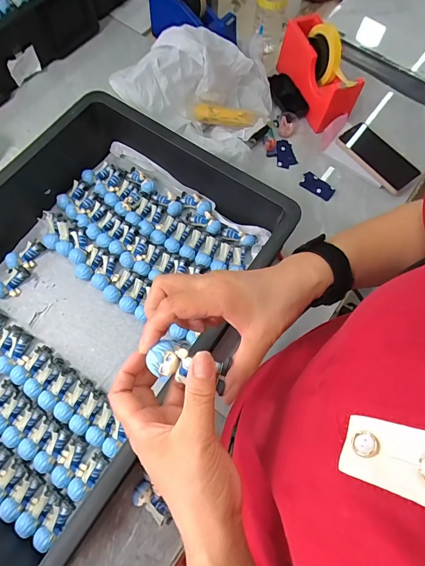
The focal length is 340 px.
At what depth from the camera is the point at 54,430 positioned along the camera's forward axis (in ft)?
1.477

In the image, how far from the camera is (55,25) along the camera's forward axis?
2.190 ft

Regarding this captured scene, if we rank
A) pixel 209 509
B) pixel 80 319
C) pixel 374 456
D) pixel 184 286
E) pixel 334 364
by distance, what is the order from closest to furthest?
pixel 374 456, pixel 209 509, pixel 334 364, pixel 184 286, pixel 80 319

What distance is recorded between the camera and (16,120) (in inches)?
26.07

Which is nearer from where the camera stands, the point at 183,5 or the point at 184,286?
the point at 184,286

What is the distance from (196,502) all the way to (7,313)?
46.2 cm

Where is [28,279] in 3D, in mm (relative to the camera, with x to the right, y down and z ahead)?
(-296, -6, 545)

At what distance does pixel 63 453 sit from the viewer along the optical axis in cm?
45.4

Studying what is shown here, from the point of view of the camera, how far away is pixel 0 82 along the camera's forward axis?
65.3 centimetres

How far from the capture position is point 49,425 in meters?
0.455

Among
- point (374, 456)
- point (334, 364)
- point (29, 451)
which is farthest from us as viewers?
point (29, 451)

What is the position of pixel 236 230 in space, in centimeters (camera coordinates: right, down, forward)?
(4.0, -8.6, 56.0)

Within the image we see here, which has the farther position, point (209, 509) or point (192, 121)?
point (192, 121)

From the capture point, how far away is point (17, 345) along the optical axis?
48.7cm

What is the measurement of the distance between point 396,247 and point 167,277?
21.8 cm

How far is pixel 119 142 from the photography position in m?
0.596

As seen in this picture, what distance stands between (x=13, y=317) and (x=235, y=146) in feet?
1.513

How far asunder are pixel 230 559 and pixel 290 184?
0.556 meters

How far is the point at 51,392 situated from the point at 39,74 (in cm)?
63.5

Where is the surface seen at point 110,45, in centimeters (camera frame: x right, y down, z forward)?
(-22.0, -51.3, 72.9)

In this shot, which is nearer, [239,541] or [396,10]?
[239,541]

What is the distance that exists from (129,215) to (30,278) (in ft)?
0.623

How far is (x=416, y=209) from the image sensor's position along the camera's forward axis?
1.114ft
